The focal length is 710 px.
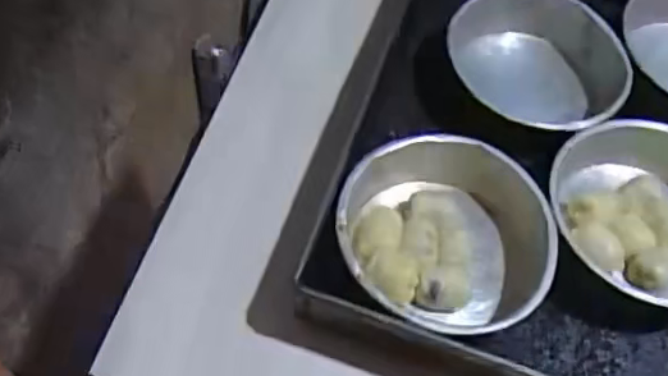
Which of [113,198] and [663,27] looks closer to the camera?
[663,27]

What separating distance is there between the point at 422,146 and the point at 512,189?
0.257 feet

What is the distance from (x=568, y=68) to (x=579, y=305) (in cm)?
25.1

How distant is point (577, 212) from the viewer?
553 millimetres

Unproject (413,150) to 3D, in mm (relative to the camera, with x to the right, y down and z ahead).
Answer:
(62, -29, 555)

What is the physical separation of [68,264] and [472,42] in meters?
0.748

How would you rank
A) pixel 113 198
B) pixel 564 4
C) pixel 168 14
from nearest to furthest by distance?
pixel 564 4
pixel 113 198
pixel 168 14

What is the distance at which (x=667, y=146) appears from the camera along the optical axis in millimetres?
581

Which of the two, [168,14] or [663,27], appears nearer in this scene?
[663,27]

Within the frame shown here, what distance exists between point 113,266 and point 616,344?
85.9 centimetres

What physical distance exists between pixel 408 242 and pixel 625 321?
168 mm

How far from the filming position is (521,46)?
0.677m

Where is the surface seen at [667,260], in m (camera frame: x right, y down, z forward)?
(0.248, 0.054, 0.532)

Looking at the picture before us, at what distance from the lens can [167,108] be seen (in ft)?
4.856

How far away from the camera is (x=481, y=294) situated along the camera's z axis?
1.717 feet

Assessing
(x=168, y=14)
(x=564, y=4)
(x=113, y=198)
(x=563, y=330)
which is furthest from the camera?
(x=168, y=14)

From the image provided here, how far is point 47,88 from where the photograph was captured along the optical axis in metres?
0.983

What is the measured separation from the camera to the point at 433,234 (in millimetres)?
524

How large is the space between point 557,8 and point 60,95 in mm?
697

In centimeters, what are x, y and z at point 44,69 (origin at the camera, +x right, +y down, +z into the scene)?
(-38.9, -15.9, 95.9)

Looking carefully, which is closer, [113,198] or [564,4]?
[564,4]

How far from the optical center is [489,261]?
54.7 cm

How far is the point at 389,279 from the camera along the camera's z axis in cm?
50.6
